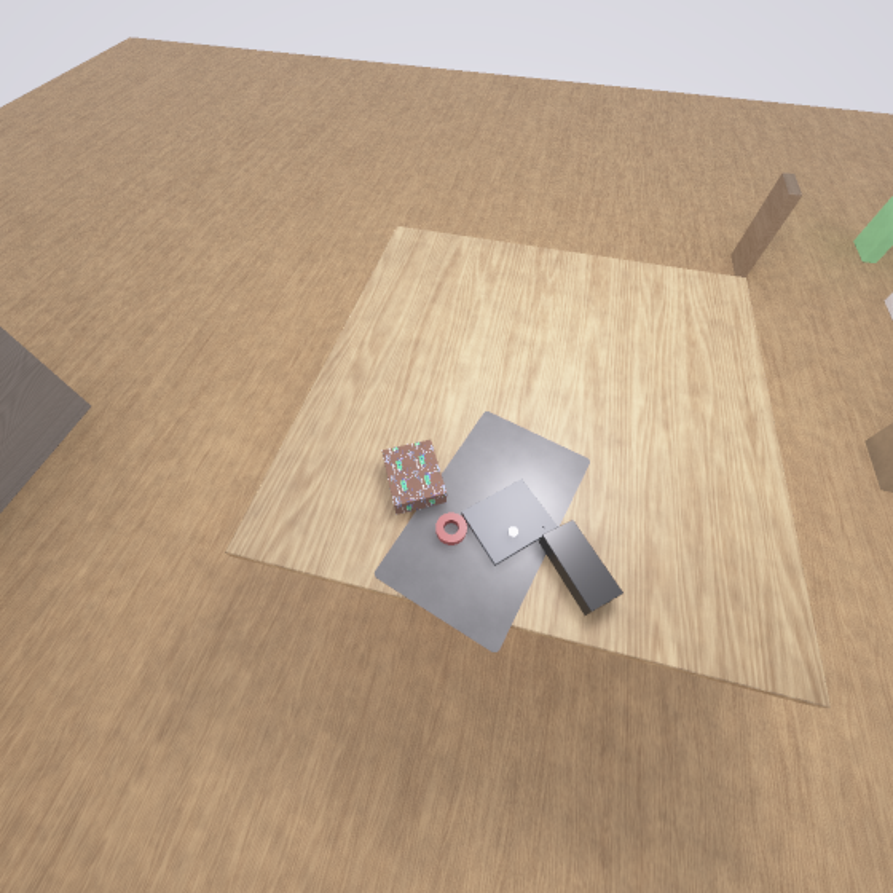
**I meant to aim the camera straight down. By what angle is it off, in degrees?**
32 degrees.

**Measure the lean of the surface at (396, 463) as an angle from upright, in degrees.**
90 degrees.

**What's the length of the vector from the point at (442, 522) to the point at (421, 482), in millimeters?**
93 millimetres.

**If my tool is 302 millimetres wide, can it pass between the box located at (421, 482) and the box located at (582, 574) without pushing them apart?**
No.

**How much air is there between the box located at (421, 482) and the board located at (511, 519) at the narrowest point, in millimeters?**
40 millimetres.

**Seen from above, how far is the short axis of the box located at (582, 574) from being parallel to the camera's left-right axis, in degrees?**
27 degrees.

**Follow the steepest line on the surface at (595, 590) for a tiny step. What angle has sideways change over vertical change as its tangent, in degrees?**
90 degrees.

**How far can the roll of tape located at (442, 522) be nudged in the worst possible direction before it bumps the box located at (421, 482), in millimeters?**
32 millimetres.

